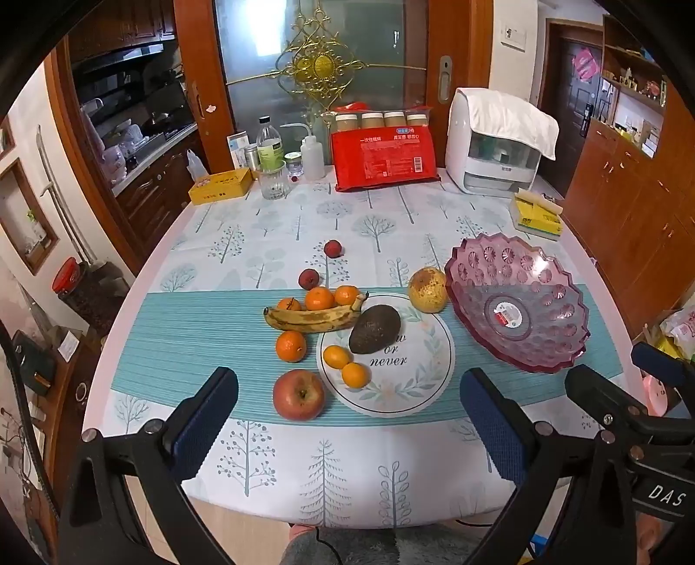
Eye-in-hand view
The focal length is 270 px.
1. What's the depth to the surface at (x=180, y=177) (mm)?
It's 1506 millimetres away.
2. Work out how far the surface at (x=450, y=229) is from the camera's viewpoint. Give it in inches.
Estimated at 21.7 inches.
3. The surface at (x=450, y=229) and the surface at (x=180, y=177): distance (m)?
My estimate is 1.835 metres.
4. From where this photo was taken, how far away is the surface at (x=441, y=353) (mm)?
Around 371 millimetres.
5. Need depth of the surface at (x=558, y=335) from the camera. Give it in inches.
13.2 inches.
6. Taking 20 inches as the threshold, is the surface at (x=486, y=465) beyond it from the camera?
nope
